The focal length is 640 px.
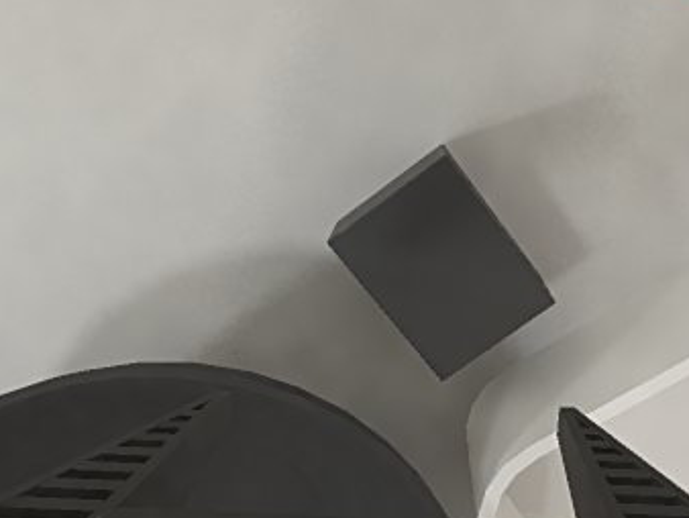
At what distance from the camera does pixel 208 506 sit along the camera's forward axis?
0.838 ft

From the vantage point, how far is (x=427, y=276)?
0.19m

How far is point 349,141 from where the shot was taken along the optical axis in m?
0.21

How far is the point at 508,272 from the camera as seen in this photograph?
0.627 feet

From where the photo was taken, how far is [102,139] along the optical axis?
222mm

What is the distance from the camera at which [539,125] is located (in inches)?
7.99

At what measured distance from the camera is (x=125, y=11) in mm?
209

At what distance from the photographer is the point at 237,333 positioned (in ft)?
0.78
